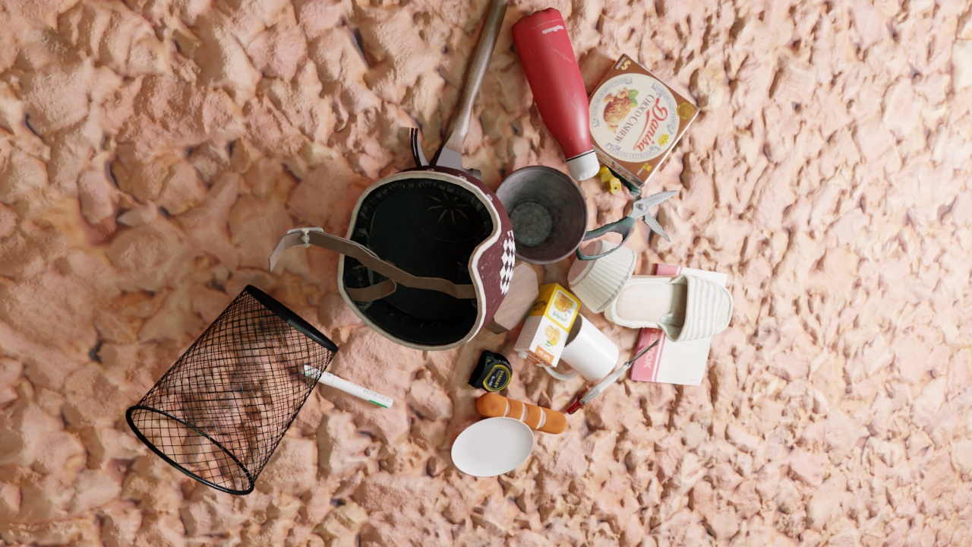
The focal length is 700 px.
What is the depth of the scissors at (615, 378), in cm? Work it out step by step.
Edge pixels: (566, 413), (659, 342)
Physical span across the view ≈ 19.1 cm
Span in pixels = √((659 - 566)² + (413 - 342)²) = 117 px
Depth = focal length · physical span / span in pixels = 700 · 19.1 / 117 = 114.3 cm
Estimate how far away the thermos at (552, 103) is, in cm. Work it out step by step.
Edge pixels: (532, 12), (588, 178)
Physical span across the view ≈ 24.8 cm
Span in pixels = √((588 - 532)² + (178 - 12)²) = 175 px
Depth = focal length · physical span / span in pixels = 700 · 24.8 / 175 = 99.2 cm
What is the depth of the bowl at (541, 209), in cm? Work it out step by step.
Edge pixels: (541, 165), (541, 264)
Physical span across the view ≈ 14.6 cm
Span in pixels = 264 - 165 = 99 px
Depth = focal length · physical span / span in pixels = 700 · 14.6 / 99 = 103.2 cm
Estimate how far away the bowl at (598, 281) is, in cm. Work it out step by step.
Edge pixels: (625, 246), (583, 304)
Physical span across the view ≈ 11.1 cm
Span in pixels = √((625 - 583)² + (304 - 246)²) = 72 px
Depth = focal length · physical span / span in pixels = 700 · 11.1 / 72 = 107.9 cm
